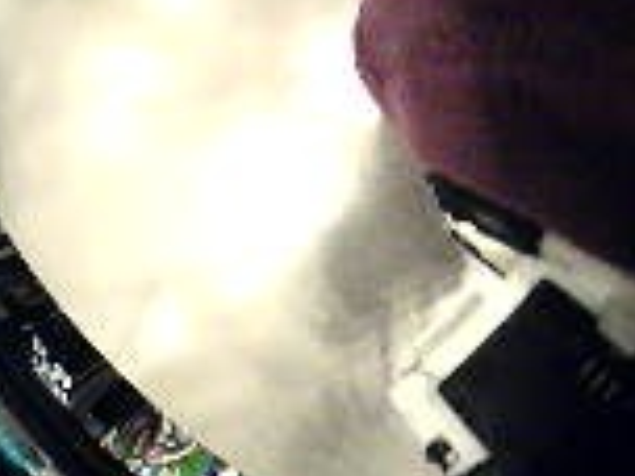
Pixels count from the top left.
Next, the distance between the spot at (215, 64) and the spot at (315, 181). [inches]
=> approx. 2.7 in
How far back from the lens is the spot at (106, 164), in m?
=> approx. 0.145 m
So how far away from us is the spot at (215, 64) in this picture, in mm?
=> approx. 120 mm
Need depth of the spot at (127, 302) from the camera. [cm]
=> approx. 16.1 cm
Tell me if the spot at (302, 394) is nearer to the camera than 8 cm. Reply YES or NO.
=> NO
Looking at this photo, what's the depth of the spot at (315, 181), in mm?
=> approx. 121 mm
